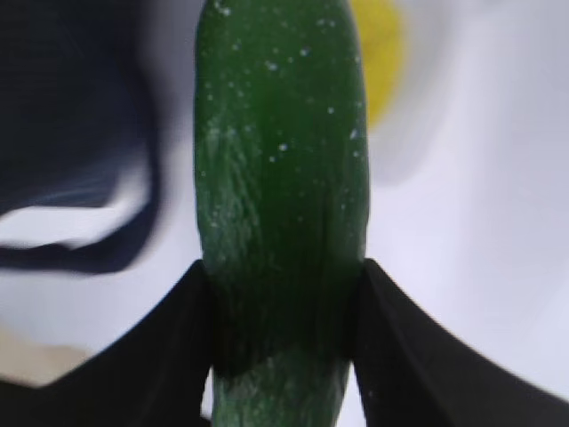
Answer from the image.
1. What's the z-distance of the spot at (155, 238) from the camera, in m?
It's about 0.296 metres away.
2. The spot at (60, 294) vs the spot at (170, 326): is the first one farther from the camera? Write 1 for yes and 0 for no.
1
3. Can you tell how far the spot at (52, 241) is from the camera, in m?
That's 0.334 metres.
